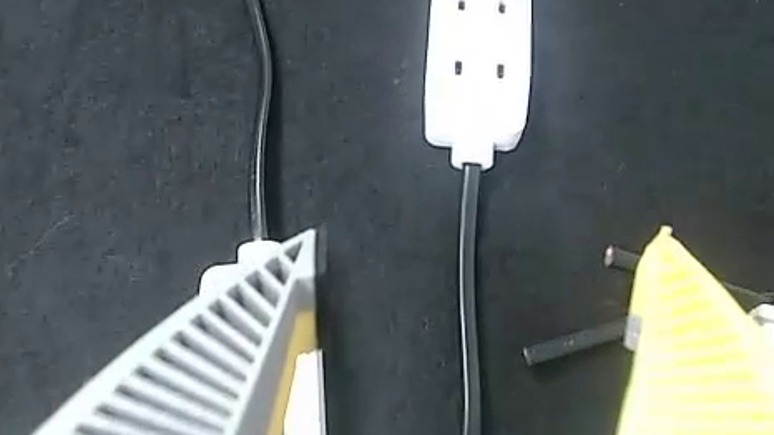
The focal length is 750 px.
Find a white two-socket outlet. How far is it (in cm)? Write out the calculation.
Pixel: (477, 58)
Edge pixels: (426, 73), (530, 73)
Apparent size = 530 - 426 = 104 px
Actual size: about 2.9 cm
Depth = focal length * actual size / apparent size = 750 * 2.9 / 104 = 20.9 cm
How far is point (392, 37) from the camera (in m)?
0.235
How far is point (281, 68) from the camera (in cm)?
23.0
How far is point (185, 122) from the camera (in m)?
0.222
